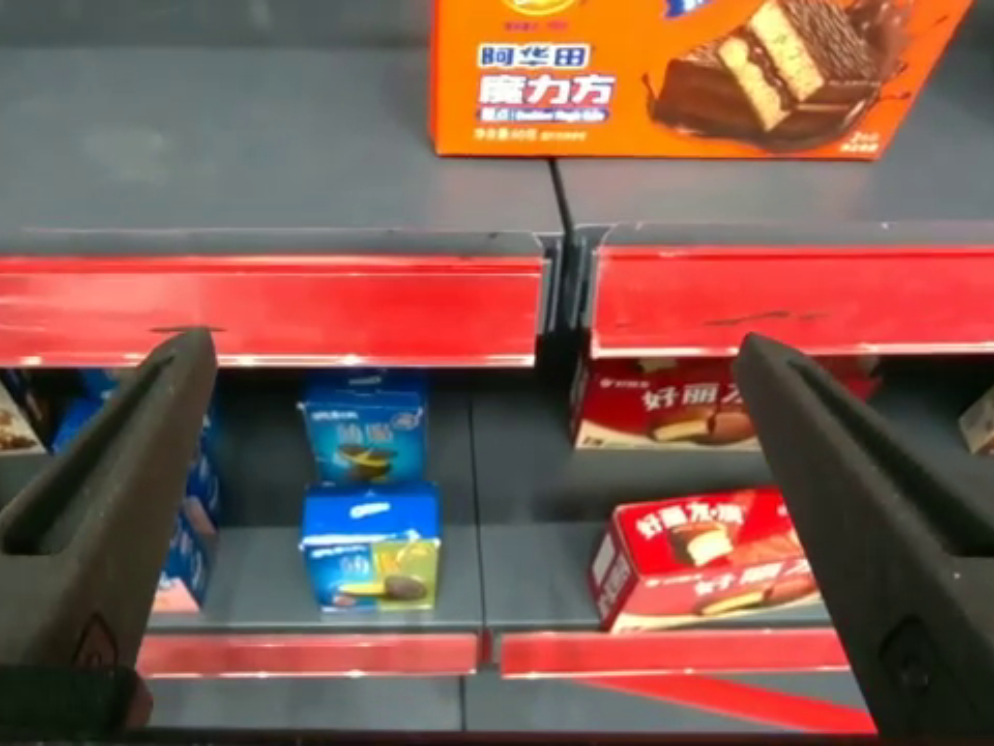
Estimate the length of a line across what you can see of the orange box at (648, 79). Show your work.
Actual span: about 17.7 cm
Endpoints: (431, 79), (924, 79)
Span in the image = 924 - 431 = 493 px
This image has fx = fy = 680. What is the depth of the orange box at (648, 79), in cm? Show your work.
Distance = focal length * actual span / span in the image = 680 * 17.7 / 493 = 24.4 cm
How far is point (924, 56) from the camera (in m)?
0.234
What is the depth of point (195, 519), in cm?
56.4
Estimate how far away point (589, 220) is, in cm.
24.3
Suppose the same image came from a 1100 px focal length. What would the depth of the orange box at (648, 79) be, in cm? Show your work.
Distance = focal length * actual span / span in the image = 1100 * 17.7 / 493 = 39.5 cm
